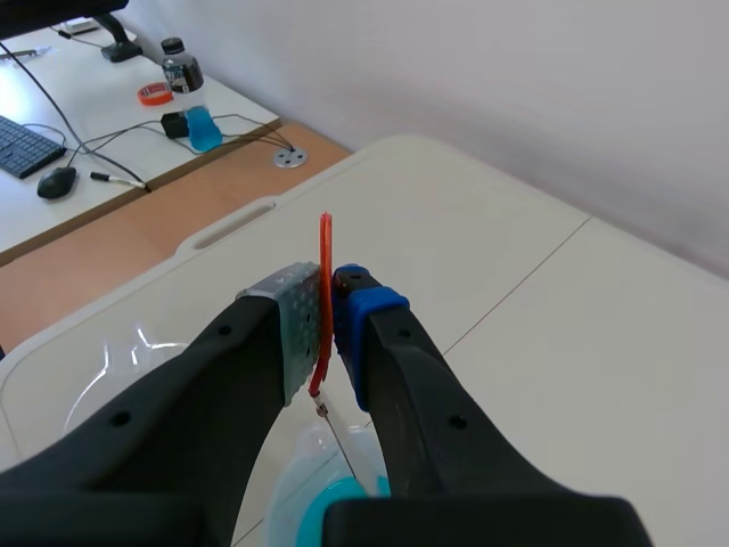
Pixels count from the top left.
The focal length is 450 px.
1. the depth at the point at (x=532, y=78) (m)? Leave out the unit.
0.579
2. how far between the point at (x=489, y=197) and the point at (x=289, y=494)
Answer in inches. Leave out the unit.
14.2
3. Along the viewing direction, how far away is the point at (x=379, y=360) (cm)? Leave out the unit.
9.0
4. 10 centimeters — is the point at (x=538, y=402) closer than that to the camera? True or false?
false
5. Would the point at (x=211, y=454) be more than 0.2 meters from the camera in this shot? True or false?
false
